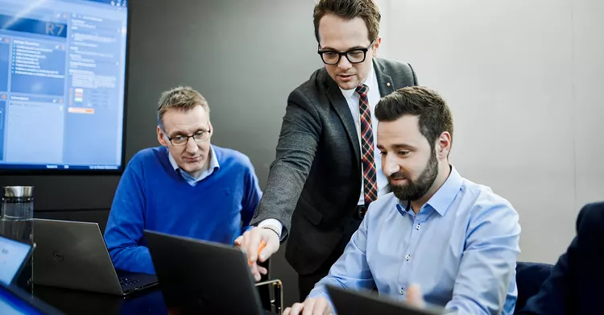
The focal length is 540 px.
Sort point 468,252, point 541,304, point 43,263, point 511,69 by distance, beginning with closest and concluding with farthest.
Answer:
point 541,304 < point 468,252 < point 43,263 < point 511,69

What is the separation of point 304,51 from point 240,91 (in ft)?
1.81

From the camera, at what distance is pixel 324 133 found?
2.08 meters

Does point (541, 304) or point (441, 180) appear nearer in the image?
point (541, 304)

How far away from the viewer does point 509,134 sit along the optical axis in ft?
9.92

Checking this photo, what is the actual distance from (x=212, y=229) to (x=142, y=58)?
104 cm

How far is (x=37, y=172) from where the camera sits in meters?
2.60

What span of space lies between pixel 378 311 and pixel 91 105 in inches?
90.5

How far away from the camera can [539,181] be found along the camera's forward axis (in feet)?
9.52

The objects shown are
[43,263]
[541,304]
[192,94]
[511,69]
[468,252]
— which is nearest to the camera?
[541,304]

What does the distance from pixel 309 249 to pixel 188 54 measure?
1.45m

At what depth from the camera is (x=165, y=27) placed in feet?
9.70

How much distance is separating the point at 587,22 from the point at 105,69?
7.93 ft

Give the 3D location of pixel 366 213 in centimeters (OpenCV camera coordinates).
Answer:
(23, 19, 188)

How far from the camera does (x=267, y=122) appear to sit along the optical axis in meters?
3.33

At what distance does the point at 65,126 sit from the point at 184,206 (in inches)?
29.3

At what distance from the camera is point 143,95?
9.54 ft

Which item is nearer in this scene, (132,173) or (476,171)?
(132,173)

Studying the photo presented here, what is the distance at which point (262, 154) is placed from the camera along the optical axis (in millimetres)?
3322

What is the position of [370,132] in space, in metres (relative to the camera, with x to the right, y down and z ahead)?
(0.27, -0.10, 2.09)

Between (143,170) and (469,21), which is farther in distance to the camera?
(469,21)

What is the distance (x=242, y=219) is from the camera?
2604 mm

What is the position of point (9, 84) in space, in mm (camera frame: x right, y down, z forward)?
(-1360, -337, 2510)
